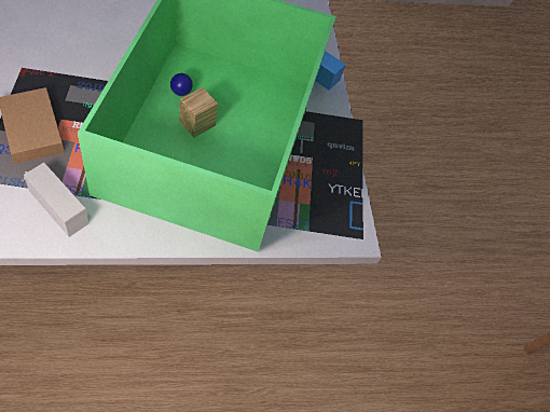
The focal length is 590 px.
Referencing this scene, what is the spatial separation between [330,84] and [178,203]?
43.5 cm

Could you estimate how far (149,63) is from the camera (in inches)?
40.90

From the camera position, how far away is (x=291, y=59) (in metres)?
1.135

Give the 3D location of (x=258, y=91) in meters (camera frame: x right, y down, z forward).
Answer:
(-0.033, -0.224, 1.145)

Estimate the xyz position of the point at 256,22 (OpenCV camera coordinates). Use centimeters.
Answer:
(-3.5, -33.9, 108.2)

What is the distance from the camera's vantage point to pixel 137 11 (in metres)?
1.214

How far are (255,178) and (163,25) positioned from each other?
1.070 ft

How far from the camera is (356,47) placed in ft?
7.485

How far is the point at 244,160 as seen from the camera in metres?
1.053

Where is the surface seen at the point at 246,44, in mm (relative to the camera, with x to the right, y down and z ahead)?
(-55, -312, 1132)

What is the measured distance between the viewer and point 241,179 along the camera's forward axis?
103.0 centimetres

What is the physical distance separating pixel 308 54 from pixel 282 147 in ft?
0.612

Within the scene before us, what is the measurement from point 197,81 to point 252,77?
111 millimetres

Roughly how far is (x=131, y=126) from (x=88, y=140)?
0.225 metres

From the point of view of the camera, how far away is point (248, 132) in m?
1.088

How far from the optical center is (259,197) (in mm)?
834

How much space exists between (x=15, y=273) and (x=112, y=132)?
33.12 inches

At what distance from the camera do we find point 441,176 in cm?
201.8
